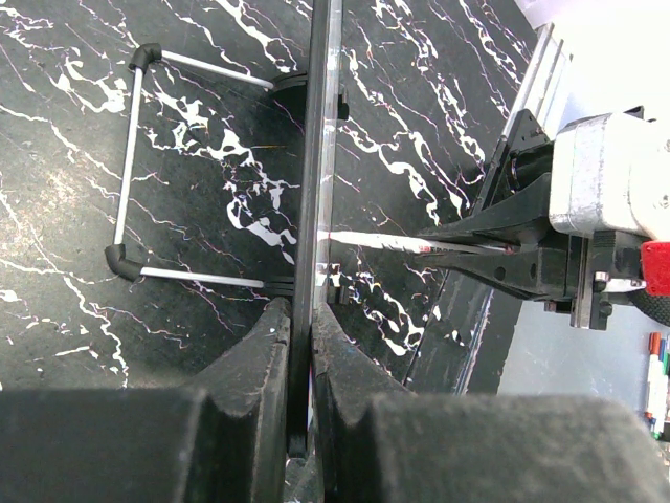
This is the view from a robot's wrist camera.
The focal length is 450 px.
Query: What's the camera's distance to the spot at column 383, row 325?
Result: 39.4 cm
Query: Kindly provide the distance between the spot at column 199, row 133 and the spot at column 383, row 325.
Result: 21.6 cm
Query: Which is nearer to us in this shot, the spot at column 399, row 210 or the spot at column 199, row 133?
Result: the spot at column 199, row 133
Query: Check the photo: how much farther is the spot at column 204, row 282 than the spot at column 652, row 131?
Result: 13.9 cm
Query: Report the depth value at the spot at column 544, row 58.
Result: 65.7 cm
Query: How far apart, point to point, are the spot at column 544, row 58 and the spot at column 204, row 282?
Result: 60.0 cm
